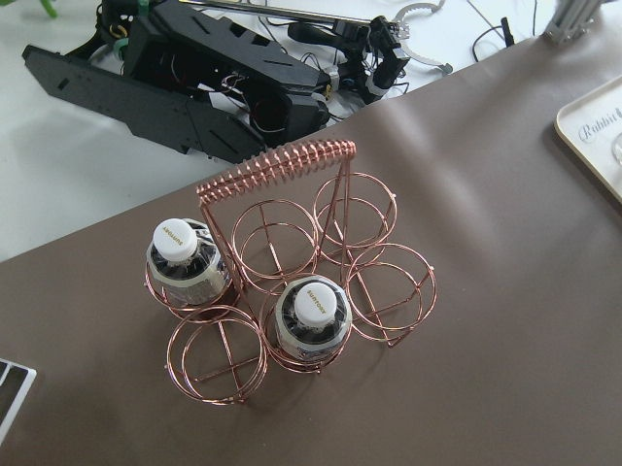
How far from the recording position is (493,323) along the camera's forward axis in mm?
509

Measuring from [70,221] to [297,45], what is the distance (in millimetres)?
481

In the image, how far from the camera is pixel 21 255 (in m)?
0.585

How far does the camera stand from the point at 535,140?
0.598 meters

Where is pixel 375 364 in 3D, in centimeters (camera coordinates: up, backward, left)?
(-14.3, -50.1, -7.1)

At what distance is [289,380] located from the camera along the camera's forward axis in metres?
0.501

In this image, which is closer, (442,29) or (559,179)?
(559,179)

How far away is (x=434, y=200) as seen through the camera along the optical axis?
57.5cm

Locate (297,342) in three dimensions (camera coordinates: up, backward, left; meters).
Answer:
(-0.079, -0.336, 0.010)

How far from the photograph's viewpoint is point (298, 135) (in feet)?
2.195

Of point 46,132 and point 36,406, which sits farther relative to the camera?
point 46,132

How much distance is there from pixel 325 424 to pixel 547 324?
10.63 inches

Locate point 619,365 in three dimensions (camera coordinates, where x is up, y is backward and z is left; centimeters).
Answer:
(-14.0, -48.2, -33.0)

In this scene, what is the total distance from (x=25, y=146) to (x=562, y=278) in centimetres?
84.6

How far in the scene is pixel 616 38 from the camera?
65.4cm

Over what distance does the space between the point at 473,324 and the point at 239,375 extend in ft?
0.885

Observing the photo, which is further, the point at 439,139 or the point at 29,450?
the point at 439,139

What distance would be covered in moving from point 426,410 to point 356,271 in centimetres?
16.9

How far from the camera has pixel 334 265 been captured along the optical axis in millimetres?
551

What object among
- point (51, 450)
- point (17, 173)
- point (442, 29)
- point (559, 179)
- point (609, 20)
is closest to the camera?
point (51, 450)

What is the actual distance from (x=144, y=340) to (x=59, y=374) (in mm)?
102

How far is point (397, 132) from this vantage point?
0.619m

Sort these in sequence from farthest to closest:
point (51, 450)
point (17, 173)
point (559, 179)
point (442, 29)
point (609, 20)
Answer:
point (442, 29) > point (17, 173) > point (609, 20) > point (559, 179) > point (51, 450)
